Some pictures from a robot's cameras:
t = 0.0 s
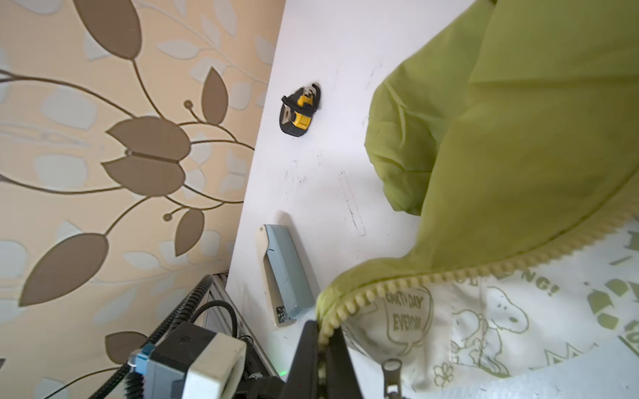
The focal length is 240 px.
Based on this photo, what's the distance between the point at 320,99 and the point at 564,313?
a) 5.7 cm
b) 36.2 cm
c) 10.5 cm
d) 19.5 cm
b
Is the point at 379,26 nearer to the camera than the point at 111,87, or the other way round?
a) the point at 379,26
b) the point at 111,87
a
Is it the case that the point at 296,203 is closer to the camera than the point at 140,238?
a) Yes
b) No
a
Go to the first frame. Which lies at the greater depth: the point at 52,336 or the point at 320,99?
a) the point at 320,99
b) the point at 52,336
b
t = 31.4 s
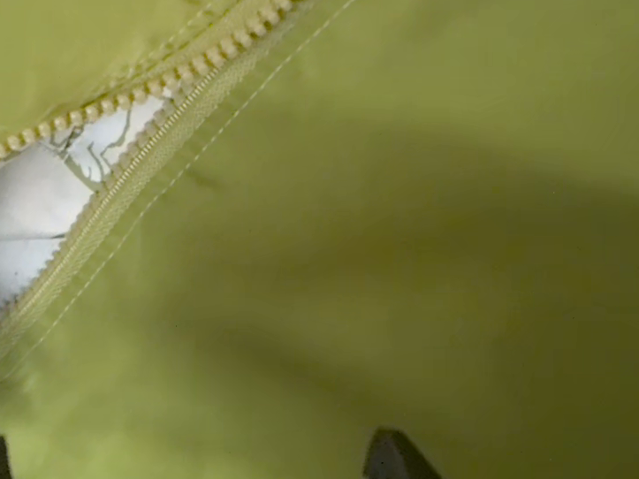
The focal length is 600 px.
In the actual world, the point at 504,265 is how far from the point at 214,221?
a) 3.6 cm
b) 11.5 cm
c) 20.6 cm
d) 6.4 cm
d
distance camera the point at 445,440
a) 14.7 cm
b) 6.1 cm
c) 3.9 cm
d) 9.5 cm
a
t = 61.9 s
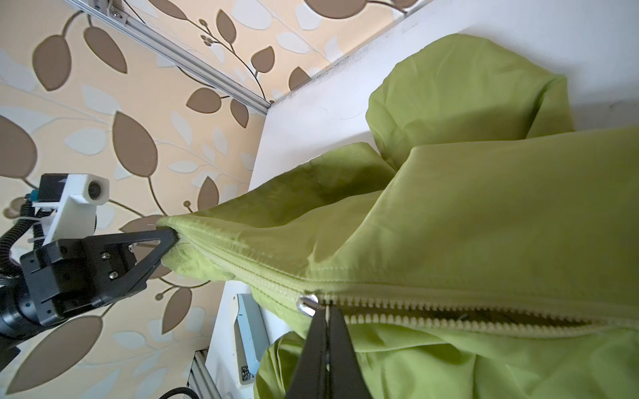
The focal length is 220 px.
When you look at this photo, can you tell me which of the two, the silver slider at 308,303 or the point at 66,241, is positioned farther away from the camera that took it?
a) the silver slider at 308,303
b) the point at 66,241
b
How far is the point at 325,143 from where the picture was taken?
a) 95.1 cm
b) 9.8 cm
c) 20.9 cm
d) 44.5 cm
d
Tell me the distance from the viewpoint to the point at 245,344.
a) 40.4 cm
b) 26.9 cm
a
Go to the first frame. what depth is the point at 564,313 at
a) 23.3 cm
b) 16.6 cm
b
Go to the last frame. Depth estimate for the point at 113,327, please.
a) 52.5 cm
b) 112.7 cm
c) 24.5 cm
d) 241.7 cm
a
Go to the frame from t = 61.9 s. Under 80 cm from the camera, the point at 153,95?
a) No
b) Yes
b
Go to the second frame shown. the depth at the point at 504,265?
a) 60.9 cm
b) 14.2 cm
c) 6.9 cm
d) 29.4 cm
b
